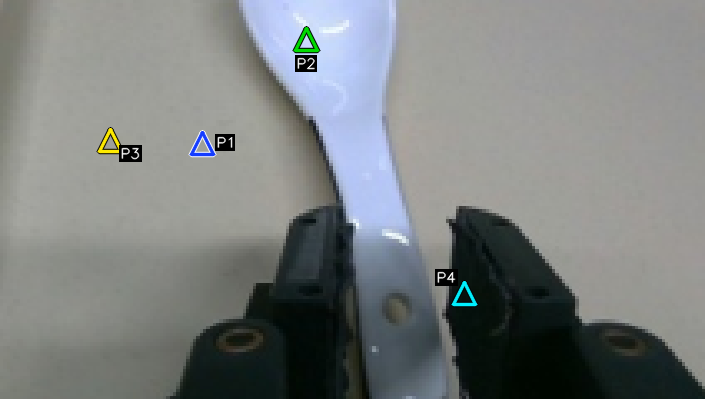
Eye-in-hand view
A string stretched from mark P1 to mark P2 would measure 0.041 m.
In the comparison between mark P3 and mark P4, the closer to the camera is mark P4.
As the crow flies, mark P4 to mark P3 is 0.089 m.
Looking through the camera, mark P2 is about 0.150 m away.
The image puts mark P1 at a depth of 0.136 m.
